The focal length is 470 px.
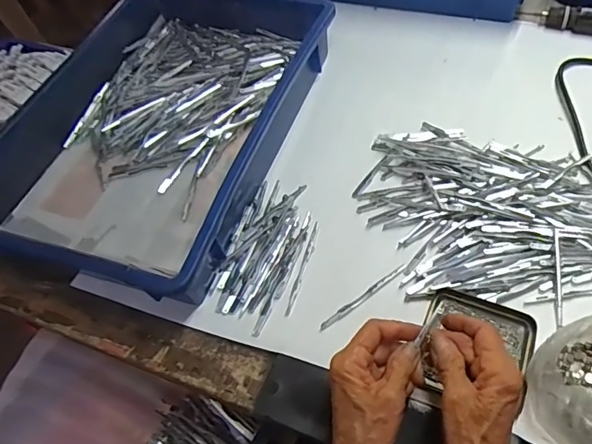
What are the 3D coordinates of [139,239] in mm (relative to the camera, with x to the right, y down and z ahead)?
(-167, 20, 541)

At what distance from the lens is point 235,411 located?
0.559 meters

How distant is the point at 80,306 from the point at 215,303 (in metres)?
0.152

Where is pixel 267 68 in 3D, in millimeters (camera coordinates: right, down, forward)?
(-34, -205, 636)

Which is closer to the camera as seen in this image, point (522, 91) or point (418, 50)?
point (522, 91)

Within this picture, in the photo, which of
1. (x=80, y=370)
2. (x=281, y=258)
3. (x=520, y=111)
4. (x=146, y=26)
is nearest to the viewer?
(x=281, y=258)

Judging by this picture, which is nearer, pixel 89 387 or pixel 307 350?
pixel 307 350

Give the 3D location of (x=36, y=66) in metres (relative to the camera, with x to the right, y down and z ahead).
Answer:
(-0.427, -0.261, 0.855)

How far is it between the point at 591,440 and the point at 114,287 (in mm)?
474

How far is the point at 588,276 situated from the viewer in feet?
1.384

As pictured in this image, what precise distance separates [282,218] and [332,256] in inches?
2.73

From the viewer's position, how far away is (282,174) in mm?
554

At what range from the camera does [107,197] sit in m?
0.586

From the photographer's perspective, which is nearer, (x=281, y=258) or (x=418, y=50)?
(x=281, y=258)

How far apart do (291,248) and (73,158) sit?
1.092ft

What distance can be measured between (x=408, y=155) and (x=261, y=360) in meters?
0.281

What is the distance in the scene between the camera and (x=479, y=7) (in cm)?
64.4

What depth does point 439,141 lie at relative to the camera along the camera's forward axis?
541mm

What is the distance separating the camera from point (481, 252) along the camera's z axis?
451 mm

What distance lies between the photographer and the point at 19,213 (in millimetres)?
601

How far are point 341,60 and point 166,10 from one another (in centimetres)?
27.2

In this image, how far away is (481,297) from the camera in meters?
0.432

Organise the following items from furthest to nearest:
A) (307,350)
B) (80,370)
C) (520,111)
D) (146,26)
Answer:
(146,26) > (80,370) > (520,111) > (307,350)
